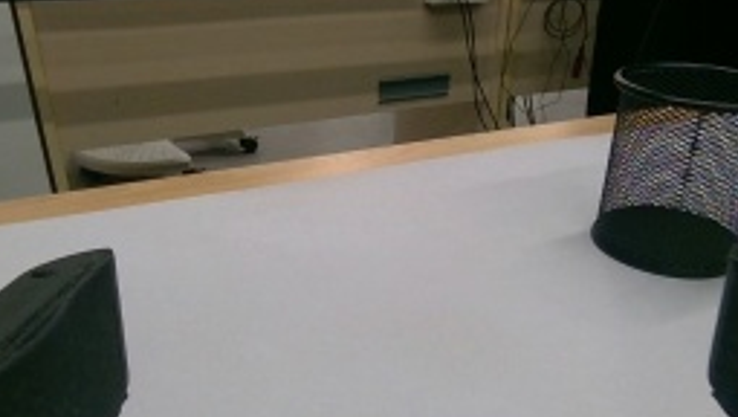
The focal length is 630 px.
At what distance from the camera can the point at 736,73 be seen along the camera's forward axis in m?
0.366

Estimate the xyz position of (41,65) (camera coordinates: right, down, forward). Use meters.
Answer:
(-0.680, -0.297, 1.289)

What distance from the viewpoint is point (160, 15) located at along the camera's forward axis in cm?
134.8

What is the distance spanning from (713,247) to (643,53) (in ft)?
4.161

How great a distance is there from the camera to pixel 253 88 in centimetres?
150.8

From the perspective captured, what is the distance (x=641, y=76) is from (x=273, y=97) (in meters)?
1.251

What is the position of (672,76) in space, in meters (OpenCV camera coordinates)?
(0.177, -0.077, 0.375)

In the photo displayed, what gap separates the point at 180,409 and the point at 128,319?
2.91 inches

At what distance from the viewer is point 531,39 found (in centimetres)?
176.1

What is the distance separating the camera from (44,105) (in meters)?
1.321

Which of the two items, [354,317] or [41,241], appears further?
[41,241]

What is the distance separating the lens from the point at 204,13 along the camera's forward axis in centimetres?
138.2

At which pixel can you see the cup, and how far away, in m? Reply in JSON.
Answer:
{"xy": [687, 172], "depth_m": 0.325}

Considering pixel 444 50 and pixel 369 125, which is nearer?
pixel 444 50

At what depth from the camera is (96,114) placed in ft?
4.533

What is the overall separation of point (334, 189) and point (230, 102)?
112.2 cm

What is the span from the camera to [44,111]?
1.322m

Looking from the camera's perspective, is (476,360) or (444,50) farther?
(444,50)
